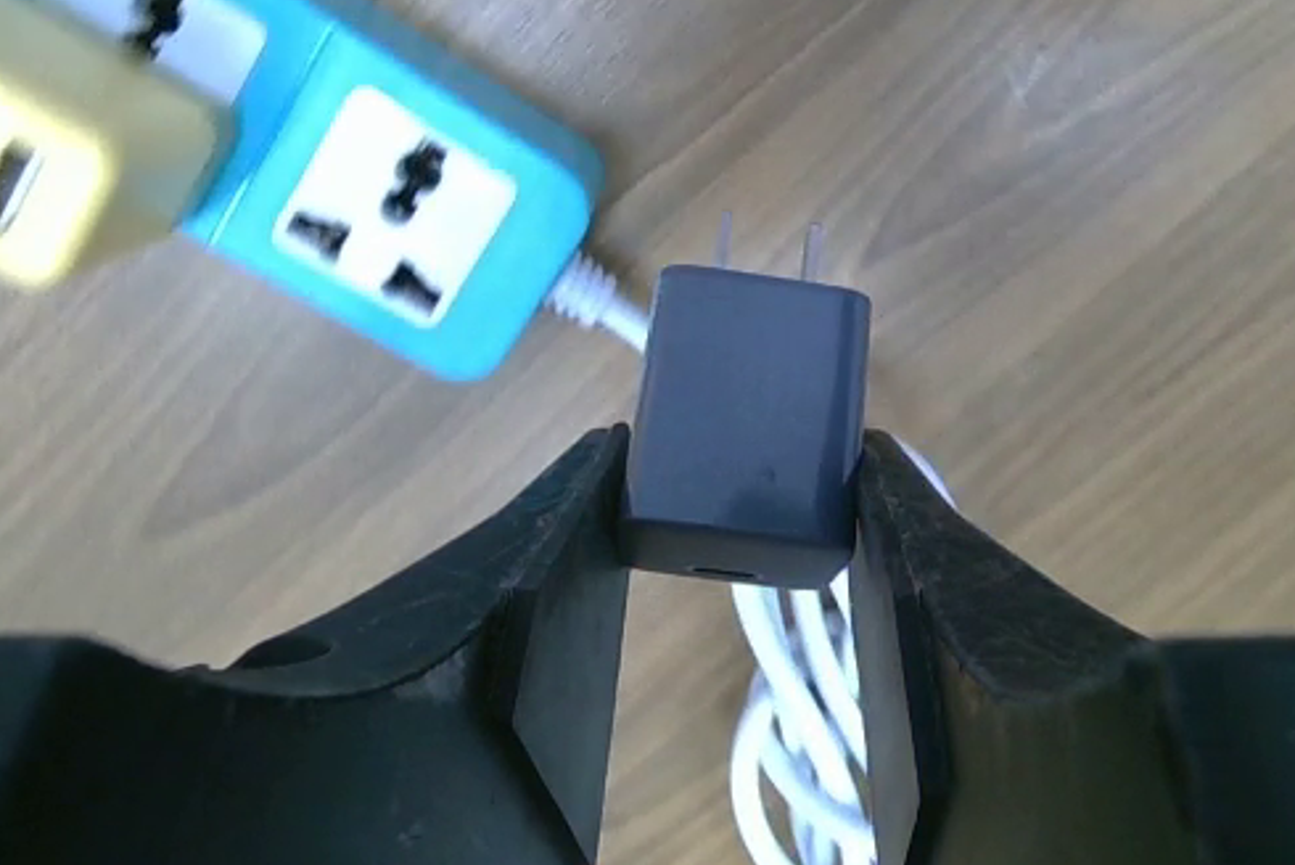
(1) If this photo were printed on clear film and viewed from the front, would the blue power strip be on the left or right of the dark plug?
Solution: Left
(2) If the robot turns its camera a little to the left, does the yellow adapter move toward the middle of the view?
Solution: Yes
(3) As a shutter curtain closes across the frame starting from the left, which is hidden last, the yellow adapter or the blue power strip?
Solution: The blue power strip
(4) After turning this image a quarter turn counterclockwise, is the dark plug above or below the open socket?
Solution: Above
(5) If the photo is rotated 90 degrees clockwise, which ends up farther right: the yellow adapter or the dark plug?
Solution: The yellow adapter
